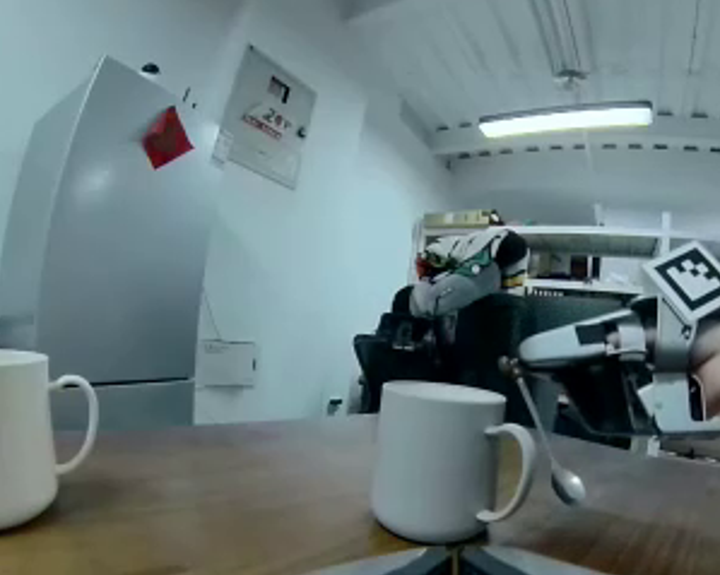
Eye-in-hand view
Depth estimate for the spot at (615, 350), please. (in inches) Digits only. 9.2
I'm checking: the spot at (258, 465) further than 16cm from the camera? yes
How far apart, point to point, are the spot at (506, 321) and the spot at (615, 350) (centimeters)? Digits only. 77.3
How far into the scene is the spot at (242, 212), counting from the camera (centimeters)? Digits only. 168.8
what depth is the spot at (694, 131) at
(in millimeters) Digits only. 1975
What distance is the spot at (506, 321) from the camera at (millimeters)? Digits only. 975
